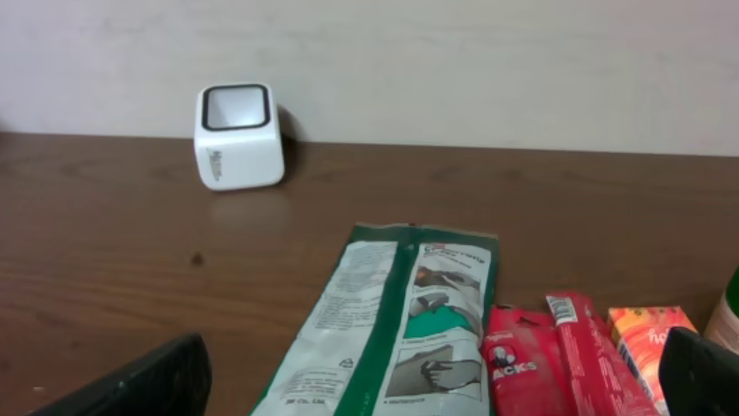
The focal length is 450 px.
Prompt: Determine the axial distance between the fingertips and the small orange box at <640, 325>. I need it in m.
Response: 0.17 m.

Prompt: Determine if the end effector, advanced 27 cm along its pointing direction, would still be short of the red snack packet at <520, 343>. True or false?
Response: False.

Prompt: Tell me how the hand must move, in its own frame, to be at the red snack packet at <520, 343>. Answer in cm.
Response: 6 cm right, then 12 cm down, then 15 cm forward.

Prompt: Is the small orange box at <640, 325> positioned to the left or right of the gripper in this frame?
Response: Right.

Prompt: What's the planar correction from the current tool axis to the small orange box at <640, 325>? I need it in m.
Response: 0.14 m right, then 0.12 m down.

